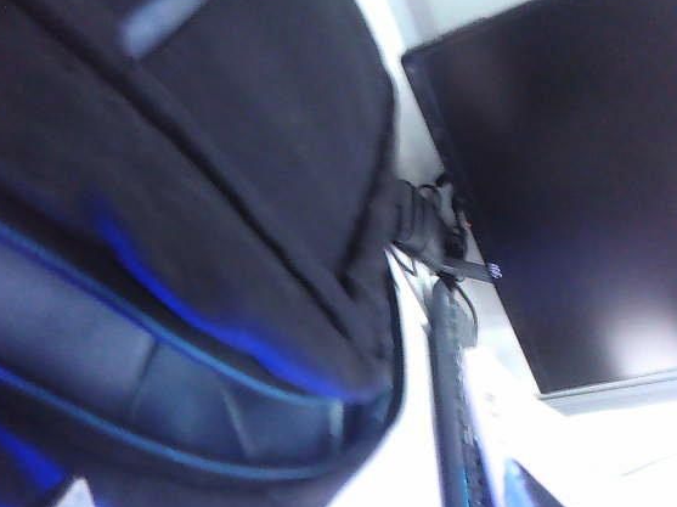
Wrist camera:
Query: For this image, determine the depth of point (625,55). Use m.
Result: The camera is 0.443 m from point (625,55).
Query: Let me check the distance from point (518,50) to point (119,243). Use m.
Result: Roughly 0.417 m in a straight line.
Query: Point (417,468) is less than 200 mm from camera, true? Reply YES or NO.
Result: NO
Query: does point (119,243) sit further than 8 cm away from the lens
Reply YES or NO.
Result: YES
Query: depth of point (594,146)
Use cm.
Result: Looks like 50.0 cm.
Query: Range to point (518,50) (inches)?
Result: About 17.7 in from the camera.
